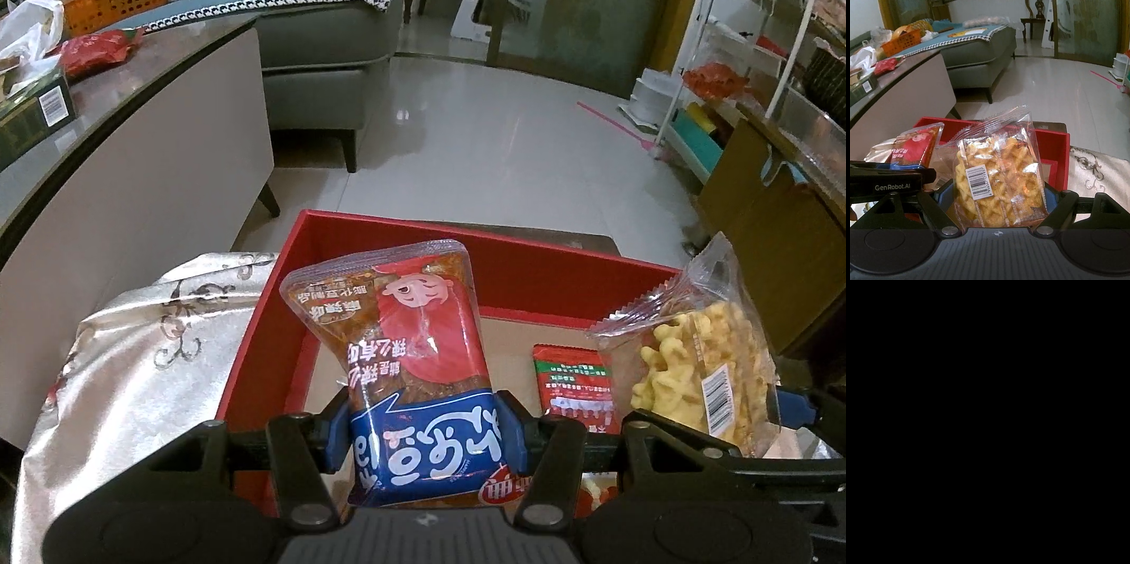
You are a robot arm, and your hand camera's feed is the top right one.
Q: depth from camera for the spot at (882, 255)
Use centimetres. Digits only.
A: 3
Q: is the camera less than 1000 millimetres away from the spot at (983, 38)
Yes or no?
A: yes
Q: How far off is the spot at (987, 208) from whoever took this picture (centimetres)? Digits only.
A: 11
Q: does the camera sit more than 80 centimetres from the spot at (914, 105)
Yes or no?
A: no
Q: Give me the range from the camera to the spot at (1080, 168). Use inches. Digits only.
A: 10
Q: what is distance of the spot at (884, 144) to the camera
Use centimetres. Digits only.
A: 35
